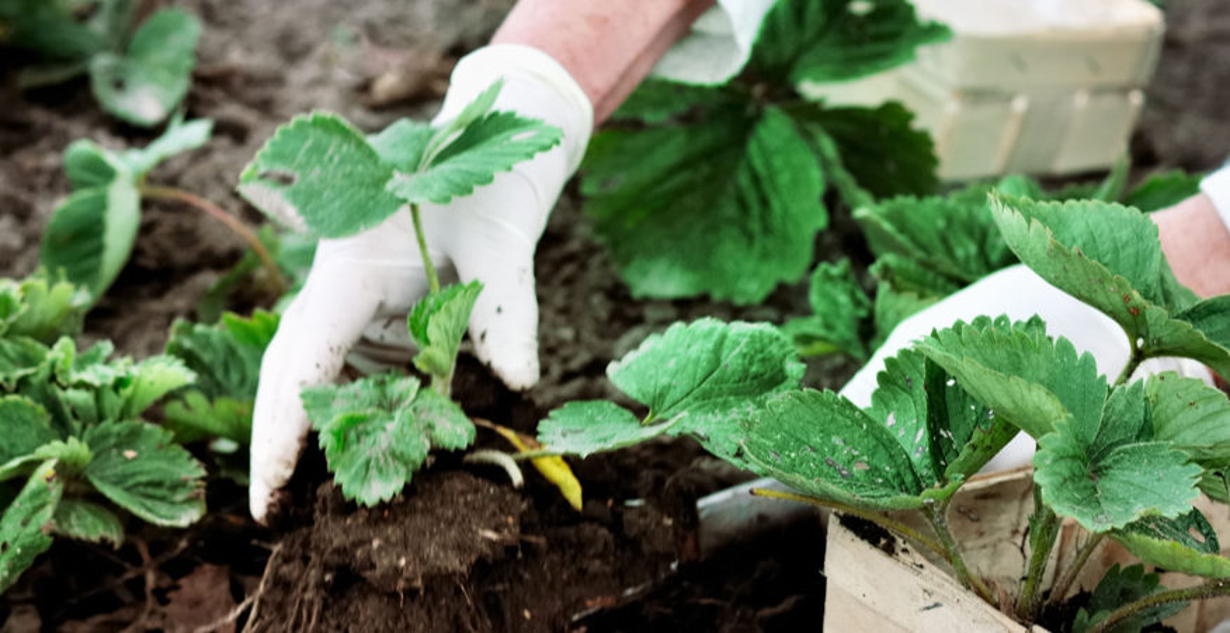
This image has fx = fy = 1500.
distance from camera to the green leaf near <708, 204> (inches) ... 30.0
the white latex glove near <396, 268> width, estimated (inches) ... 3.2
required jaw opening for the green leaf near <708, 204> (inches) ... 3.6
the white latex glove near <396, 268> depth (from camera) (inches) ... 23.4
